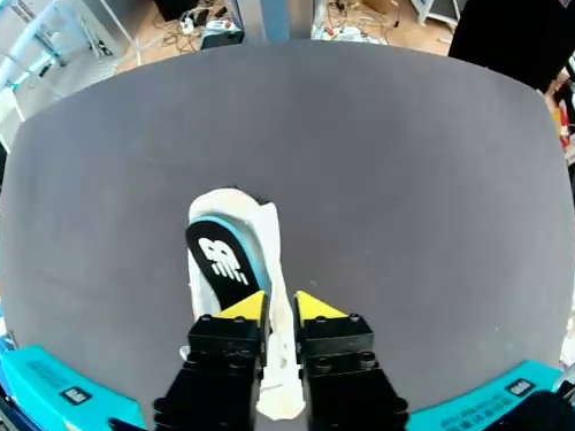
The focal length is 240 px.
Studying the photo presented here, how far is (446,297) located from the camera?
282 millimetres

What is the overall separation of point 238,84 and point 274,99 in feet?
0.22

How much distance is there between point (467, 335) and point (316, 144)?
38.2 cm

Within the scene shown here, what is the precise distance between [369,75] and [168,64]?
370 mm

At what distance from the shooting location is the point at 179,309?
29.6cm

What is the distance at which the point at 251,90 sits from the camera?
339mm

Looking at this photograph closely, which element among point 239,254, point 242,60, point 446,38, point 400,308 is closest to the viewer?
point 239,254

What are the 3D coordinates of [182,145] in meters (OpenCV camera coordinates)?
(-0.158, -0.104, 0.331)

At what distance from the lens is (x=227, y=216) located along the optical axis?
0.662ft

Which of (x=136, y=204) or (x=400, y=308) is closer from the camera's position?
(x=400, y=308)

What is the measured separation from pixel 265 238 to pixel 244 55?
0.33m

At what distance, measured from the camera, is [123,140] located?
1.111ft

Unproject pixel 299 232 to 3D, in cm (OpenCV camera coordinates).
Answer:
(1.5, 2.2, 30.5)

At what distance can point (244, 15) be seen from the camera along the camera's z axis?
559 mm

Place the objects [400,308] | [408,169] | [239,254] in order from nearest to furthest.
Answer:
1. [239,254]
2. [400,308]
3. [408,169]

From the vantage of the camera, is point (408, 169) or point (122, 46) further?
point (122, 46)

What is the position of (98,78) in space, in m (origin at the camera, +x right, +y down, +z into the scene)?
(-1.539, -1.084, 1.287)

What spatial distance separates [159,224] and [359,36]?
1055 mm

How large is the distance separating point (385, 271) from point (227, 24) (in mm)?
1149

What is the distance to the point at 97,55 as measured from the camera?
1.32 metres

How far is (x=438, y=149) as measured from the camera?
312 mm

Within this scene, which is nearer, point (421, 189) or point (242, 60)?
point (421, 189)

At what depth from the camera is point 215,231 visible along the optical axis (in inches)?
7.91
